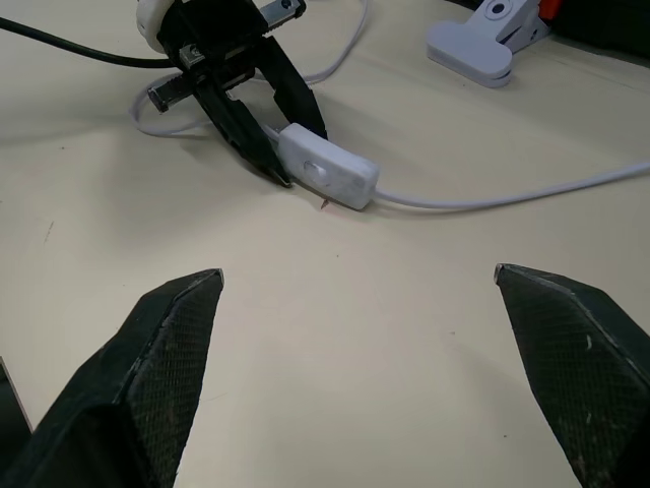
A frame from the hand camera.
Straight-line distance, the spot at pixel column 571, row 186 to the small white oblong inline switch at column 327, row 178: one hundred thirty-eight millimetres.
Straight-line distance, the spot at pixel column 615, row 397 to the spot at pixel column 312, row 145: one hundred eighty-four millimetres.
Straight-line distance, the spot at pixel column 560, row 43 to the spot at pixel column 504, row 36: sixty-seven millimetres.
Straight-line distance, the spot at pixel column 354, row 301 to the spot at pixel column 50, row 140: two hundred twenty-nine millimetres.
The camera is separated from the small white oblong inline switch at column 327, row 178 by two hundred twenty millimetres.
